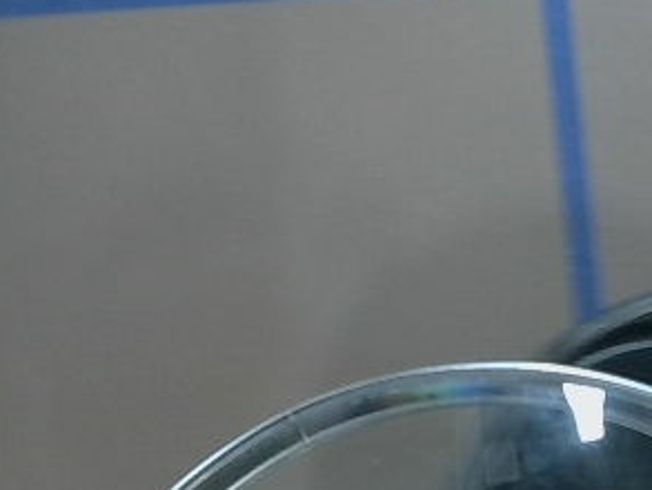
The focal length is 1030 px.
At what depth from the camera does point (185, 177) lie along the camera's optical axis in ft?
1.197

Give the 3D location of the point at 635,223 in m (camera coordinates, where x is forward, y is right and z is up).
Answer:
(0.349, 0.107, 0.008)

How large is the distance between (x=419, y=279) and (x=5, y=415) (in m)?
0.147

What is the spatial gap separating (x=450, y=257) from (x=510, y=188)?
0.032 meters

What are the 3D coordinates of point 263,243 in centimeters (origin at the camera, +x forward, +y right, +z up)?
(36.0, -2.1, 0.0)

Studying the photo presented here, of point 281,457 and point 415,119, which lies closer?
point 281,457

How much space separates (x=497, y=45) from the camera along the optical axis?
0.361 metres

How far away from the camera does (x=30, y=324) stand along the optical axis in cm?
36.3

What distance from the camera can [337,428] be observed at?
9.11 inches

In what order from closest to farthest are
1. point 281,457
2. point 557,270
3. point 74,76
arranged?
point 281,457 → point 557,270 → point 74,76

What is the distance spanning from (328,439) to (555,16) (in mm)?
195

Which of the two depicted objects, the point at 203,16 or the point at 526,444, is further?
the point at 203,16

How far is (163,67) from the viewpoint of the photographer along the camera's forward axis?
0.370 meters

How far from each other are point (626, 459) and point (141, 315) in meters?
0.185

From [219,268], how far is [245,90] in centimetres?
6.3

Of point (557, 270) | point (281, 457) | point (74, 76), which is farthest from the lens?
point (74, 76)

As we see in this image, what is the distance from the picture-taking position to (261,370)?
35.4 centimetres

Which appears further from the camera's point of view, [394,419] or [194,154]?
[194,154]

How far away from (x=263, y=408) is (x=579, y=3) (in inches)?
7.05

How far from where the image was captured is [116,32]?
14.69 inches

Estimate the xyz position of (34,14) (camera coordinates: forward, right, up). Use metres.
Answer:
(0.377, -0.100, 0.080)

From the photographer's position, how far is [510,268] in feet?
1.152

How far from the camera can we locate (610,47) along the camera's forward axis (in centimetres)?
35.8
